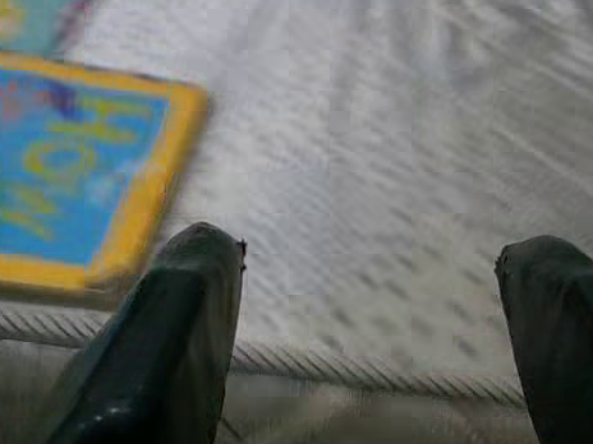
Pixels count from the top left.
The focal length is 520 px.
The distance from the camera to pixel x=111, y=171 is 26.8 centimeters.
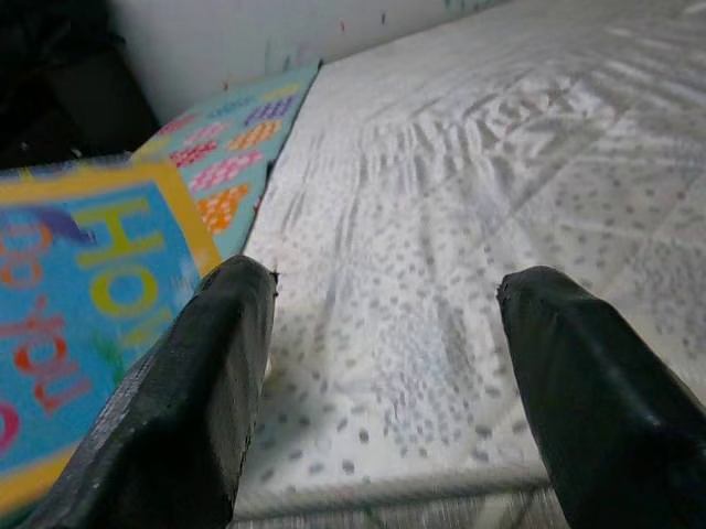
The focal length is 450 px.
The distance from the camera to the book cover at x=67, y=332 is 21.8 centimeters.
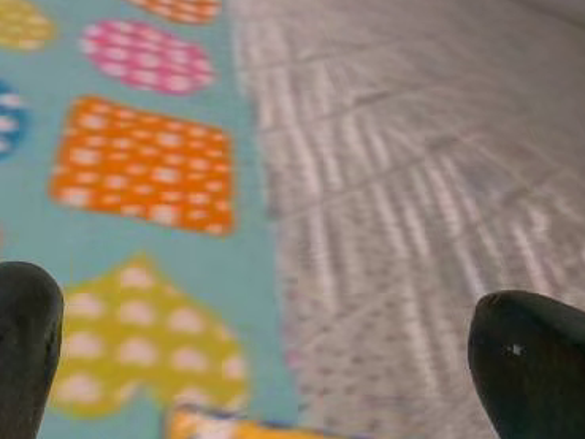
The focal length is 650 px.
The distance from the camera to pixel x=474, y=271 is 56.7 centimeters.
